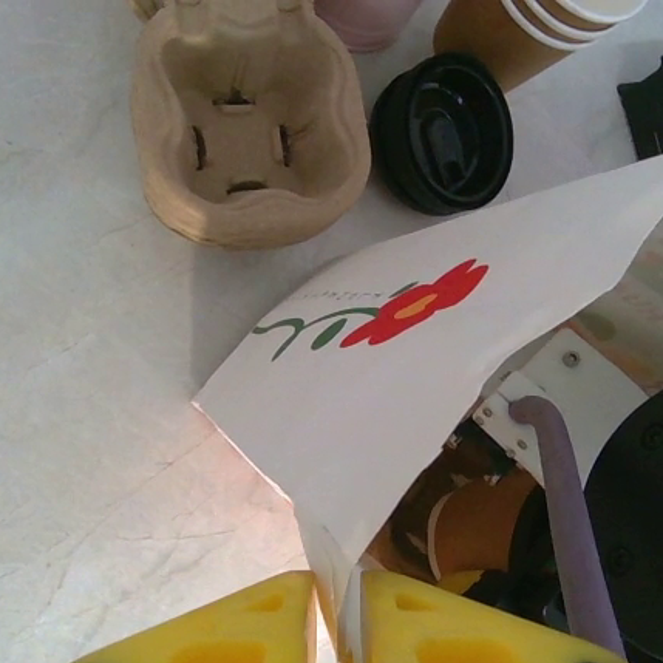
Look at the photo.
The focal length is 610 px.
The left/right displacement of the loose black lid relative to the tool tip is 2.6 inches to the right.
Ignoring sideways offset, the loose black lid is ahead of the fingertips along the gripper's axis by 13.1 inches.
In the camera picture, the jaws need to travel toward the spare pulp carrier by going up.
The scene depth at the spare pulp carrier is 12.3 inches.
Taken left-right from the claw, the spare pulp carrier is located 1.8 inches to the left.
